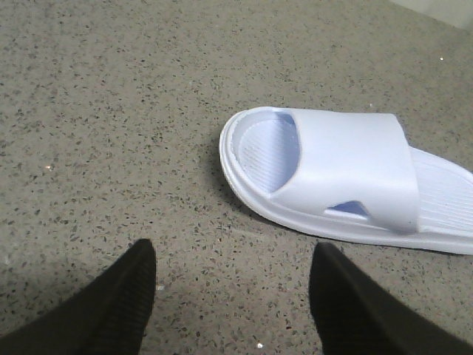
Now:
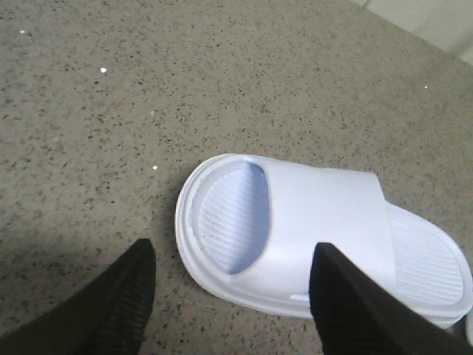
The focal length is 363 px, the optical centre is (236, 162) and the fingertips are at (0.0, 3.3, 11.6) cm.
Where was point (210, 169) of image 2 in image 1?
[244, 114]
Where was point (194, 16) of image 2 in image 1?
[219, 8]
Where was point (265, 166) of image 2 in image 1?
[292, 113]
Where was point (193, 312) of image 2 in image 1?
[242, 231]
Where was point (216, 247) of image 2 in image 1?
[256, 175]
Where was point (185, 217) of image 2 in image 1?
[227, 147]
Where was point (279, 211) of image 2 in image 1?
[307, 141]
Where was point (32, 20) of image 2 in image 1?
[86, 15]
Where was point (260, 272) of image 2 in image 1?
[295, 187]
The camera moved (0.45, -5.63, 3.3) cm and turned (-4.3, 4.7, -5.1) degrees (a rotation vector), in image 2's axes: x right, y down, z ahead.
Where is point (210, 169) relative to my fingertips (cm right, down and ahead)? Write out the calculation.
Same point in image 1: (244, 114)
Lens distortion: small
With the camera's turn undone = (244, 114) rotated by (4.3, -4.7, 5.1) degrees = (220, 85)
Parallax in y = 85 − 169 = -84 px
Pixels from centre = 85 − 162 = -77 px
Depth = (focal length × move down − pixels from centre × move ahead) ÷ parallax = (363 × (-5.63) − (-77) × 3.3) ÷ (-84) = (-2043.69 − (-254.1)) ÷ (-84) = -1789.59 ÷ (-84) = 21.3 cm
Right of the camera = (x − centre x) × depth ÷ focal length = (210 − 236) × 21.3 ÷ 363 = -1.5 cm
Down from the camera = (y − centre y) × depth ÷ focal length = (169 − 162) × 21.3 ÷ 363 = 0.4 cm
From the fingertips = (right, down, depth) − fingertips = (-1.5, 0.4, 21.3) − (0.0, 3.3, 11.6) = (-1.5, -2.9, 9.7) cm
Between the fingers? no
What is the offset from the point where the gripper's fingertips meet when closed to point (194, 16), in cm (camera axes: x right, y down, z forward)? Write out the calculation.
Same point in image 1: (219, 8)
Lens distortion: small
With the camera's turn undone = (219, 8) rotated by (4.3, -4.7, 5.1) degrees = (203, -29)
Parallax in y = -29 − 16 = -45 px
Pixels from centre = -29 − 162 = -191 px
Depth = (focal length × move down − pixels from centre × move ahead) ÷ parallax = (363 × (-5.63) − (-191) × 3.3) ÷ (-45) = (-2043.69 − (-630.3)) ÷ (-45) = -1413.39 ÷ (-45) = 31.4 cm
Right of the camera = (x − centre x) × depth ÷ focal length = (194 − 236) × 31.4 ÷ 363 = -3.6 cm
Down from the camera = (y − centre y) × depth ÷ focal length = (16 − 162) × 31.4 ÷ 363 = -12.6 cm
From the fingertips = (right, down, depth) − fingertips = (-3.6, -12.6, 31.4) − (0.0, 3.3, 11.6) = (-3.6, -15.9, 19.8) cm
Between the fingers? no
